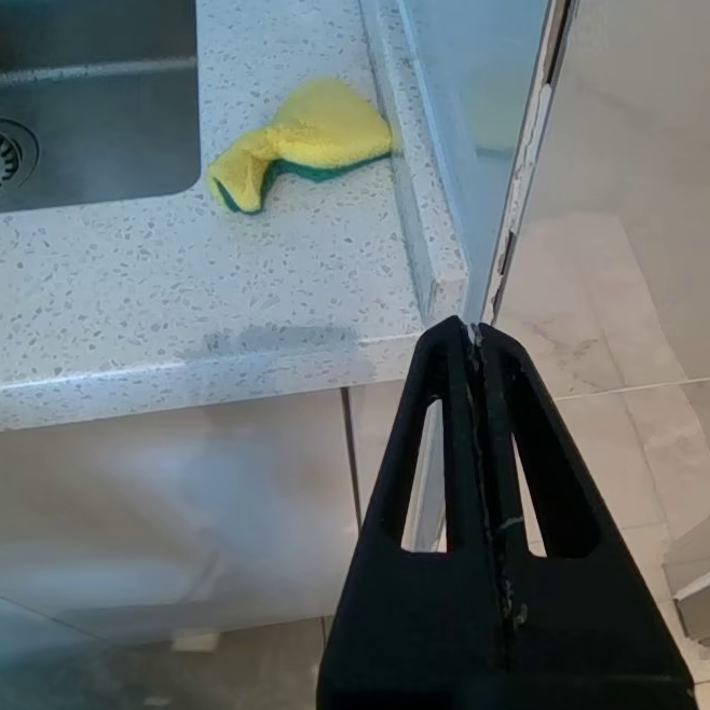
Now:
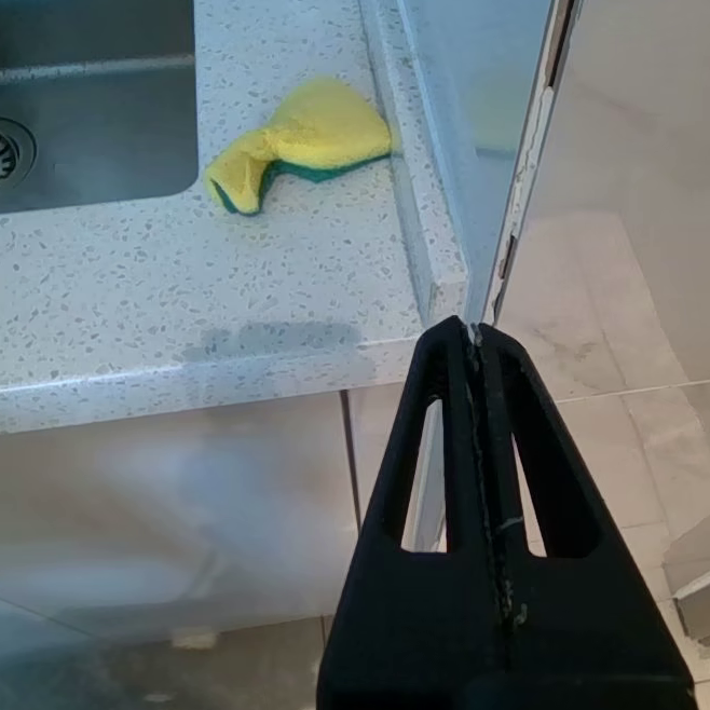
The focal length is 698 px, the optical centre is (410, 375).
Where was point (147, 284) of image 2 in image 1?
[149, 282]
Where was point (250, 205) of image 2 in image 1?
[252, 204]
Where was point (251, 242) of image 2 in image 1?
[253, 240]
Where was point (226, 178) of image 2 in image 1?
[228, 177]
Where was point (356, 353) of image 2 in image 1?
[357, 350]
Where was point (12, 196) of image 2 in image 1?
[15, 196]
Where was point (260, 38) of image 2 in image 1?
[262, 39]
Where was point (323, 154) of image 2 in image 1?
[324, 154]
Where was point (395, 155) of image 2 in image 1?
[396, 155]
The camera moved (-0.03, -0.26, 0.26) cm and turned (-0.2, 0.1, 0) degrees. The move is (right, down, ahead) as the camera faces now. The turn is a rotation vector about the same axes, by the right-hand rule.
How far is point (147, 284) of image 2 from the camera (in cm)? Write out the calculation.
Same point in image 1: (149, 282)
Lens distortion: small
With the camera's turn undone = (149, 282) rotated by (0.2, -0.1, 0) degrees = (147, 279)
Disparity in y = 279 − 284 = -5 px, too small to triangulate
Estimated depth ≈ 32.9 cm
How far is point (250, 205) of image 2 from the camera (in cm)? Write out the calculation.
Same point in image 1: (252, 204)
Lens distortion: small
With the camera's turn undone = (252, 204) rotated by (0.2, -0.1, 0) degrees = (251, 201)
Disparity in y = 201 − 205 = -4 px, too small to triangulate
Estimated depth ≈ 34.1 cm
